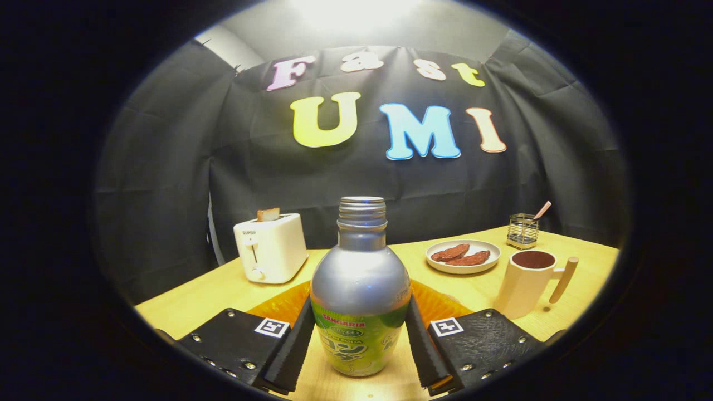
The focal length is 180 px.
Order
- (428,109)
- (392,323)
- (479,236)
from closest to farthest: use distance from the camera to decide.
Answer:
(392,323), (479,236), (428,109)

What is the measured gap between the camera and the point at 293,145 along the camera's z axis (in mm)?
665

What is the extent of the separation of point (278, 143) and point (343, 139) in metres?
0.280

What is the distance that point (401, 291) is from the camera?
92 mm

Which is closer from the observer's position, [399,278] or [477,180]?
[399,278]

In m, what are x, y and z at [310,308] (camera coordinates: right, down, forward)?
(-0.034, 0.076, 0.099)

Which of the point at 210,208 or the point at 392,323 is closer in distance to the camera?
the point at 392,323

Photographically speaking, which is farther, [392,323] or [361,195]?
[361,195]

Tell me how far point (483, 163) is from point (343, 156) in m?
0.618

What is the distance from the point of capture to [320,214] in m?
0.684

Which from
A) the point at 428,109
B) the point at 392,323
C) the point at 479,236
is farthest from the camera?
the point at 428,109

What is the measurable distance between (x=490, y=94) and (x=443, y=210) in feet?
2.906

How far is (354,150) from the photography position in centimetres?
66.8

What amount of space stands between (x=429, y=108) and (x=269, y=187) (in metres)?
0.794

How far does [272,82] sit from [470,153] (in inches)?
42.01

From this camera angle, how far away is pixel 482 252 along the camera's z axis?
15.30 inches

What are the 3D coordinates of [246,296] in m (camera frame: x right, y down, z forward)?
(-0.245, 0.214, 0.284)

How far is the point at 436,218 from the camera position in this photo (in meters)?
0.683

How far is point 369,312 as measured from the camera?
8.1 centimetres

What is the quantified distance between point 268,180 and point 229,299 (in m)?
0.558

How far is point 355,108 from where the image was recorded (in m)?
0.659

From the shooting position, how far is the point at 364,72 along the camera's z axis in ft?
2.146

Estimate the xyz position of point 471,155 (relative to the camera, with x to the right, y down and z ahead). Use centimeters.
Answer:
(48.0, -26.5, 67.3)
